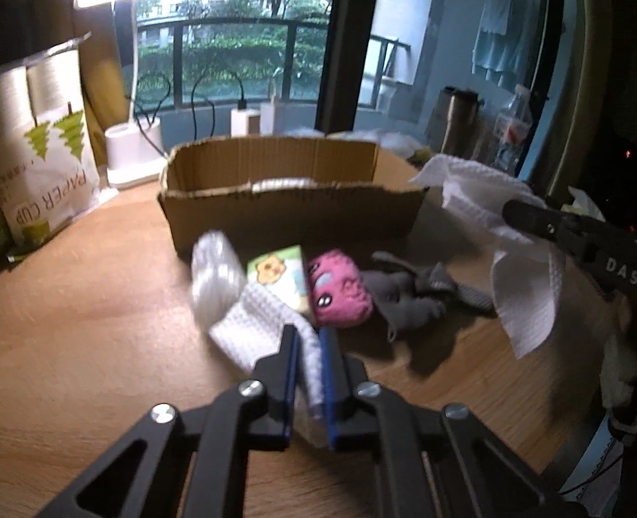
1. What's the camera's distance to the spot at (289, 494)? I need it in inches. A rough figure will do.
5in
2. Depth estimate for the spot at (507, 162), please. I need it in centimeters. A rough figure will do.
44cm
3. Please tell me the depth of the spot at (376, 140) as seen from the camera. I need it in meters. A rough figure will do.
0.48m
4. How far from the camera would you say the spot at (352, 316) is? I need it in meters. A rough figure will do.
0.19m
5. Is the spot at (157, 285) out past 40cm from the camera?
No
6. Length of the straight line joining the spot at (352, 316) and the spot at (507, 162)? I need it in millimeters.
487mm
